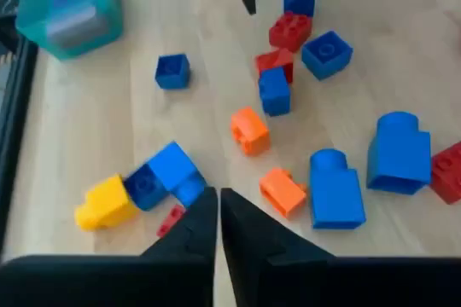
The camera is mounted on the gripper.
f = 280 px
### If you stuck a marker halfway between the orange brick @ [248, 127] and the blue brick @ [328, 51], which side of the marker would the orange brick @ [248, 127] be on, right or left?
left

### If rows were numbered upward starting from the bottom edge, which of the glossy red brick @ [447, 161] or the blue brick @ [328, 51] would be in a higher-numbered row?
the blue brick

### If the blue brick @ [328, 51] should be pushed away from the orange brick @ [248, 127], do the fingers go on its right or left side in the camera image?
left

